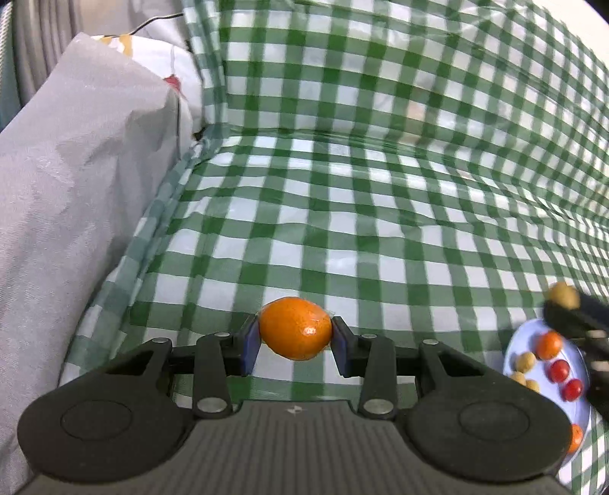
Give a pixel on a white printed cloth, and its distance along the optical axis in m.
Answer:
(160, 57), 0.319 m

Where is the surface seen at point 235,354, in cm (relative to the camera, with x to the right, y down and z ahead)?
(-2.3, 3.7, 9.8)

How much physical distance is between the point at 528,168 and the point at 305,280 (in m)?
0.57

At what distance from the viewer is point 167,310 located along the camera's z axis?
0.821 ft

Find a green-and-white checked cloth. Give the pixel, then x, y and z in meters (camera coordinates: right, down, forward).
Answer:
(380, 228), at (0.107, -0.033, 0.350)

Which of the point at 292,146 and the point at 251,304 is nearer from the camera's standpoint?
the point at 251,304

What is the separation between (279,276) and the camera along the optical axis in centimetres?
29.2

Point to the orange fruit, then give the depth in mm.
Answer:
(295, 328), 132 mm

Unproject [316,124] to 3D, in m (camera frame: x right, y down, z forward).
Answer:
(0.032, -0.220, 0.444)

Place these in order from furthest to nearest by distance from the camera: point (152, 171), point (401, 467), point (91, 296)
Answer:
point (152, 171) > point (91, 296) > point (401, 467)

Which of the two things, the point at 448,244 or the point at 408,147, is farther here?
the point at 408,147

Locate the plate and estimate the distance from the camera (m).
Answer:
[526,338], 0.253 m

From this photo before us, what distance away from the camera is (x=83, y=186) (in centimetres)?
19.3

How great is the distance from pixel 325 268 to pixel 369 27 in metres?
0.38

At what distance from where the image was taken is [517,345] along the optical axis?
245 mm

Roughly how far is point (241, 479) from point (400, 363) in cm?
7.0

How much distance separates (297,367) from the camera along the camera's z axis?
9.29 inches

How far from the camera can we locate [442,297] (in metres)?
0.30

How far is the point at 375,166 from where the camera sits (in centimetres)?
43.6

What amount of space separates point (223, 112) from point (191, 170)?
0.10 metres

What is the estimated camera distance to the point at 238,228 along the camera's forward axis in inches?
12.77
